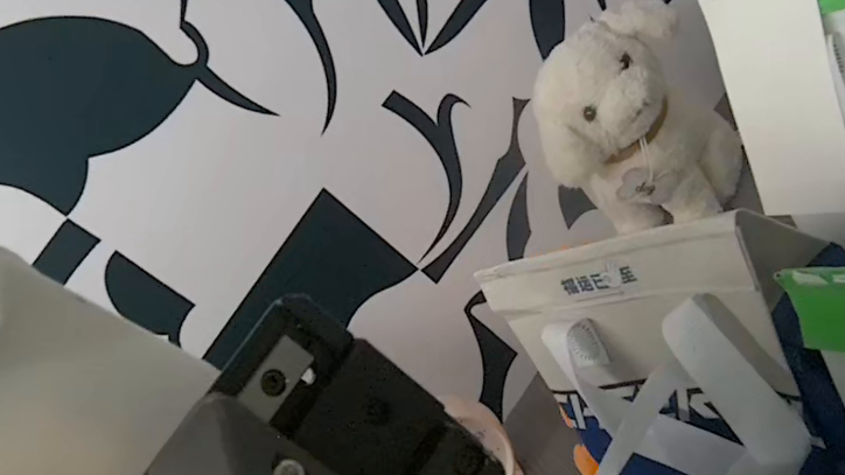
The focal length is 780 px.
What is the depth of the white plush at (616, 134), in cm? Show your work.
Physical size ≈ 14.7 cm
Edge pixels: (549, 170), (688, 98)
Apparent size = √((688 − 549)² + (170 − 98)²) = 157 px
Distance = focal length × physical size ÷ apparent size = 780 × 14.7 ÷ 157 = 73.0 cm
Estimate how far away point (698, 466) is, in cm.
39.8
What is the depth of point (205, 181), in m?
0.75
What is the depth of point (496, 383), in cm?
92.4
